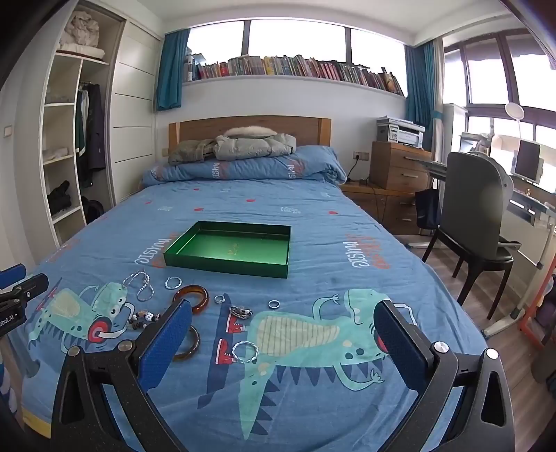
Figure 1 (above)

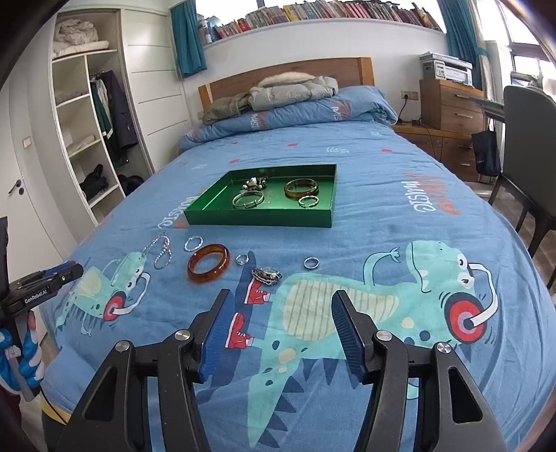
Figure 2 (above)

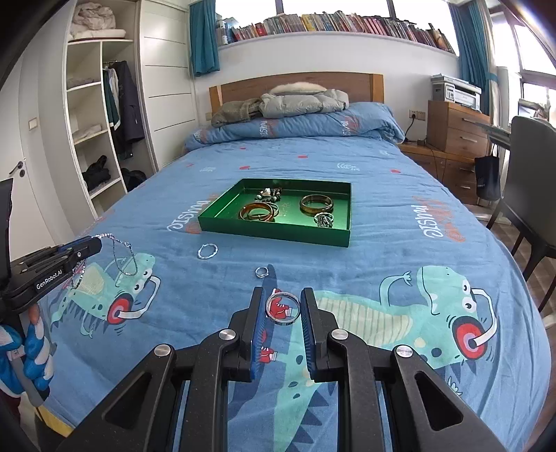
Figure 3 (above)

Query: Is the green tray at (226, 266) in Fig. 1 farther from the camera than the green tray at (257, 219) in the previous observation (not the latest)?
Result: yes
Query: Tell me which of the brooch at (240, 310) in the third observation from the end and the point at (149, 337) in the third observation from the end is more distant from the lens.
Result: the brooch at (240, 310) in the third observation from the end
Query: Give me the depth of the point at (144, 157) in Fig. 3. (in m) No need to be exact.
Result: 1.4 m
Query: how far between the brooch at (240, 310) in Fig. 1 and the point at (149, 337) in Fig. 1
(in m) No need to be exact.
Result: 0.3 m
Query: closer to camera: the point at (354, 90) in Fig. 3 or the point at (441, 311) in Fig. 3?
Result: the point at (441, 311) in Fig. 3
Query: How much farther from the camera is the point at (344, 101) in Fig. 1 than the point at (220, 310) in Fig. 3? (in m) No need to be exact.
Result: 1.4 m
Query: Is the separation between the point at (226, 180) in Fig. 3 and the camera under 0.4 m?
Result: no
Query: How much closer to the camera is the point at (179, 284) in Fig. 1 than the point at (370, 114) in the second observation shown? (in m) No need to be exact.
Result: 0.7 m
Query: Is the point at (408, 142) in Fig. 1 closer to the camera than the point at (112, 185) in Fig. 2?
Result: no
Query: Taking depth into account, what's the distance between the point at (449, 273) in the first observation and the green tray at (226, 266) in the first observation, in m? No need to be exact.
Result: 1.7 m
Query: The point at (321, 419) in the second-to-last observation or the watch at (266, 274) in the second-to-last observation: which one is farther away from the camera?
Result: the watch at (266, 274) in the second-to-last observation
